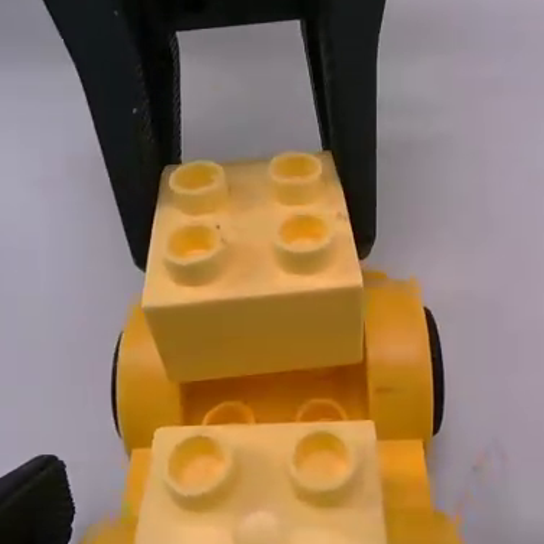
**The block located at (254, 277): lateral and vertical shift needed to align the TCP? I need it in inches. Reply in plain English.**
To line the gripper up with the block located at (254, 277), it should move 0.4 inches to the left and 1.4 inches up.

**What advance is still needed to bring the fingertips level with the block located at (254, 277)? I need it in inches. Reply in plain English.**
The block located at (254, 277) lies ahead of the gripper tips, along the gripper axis, by 0.3 inches.

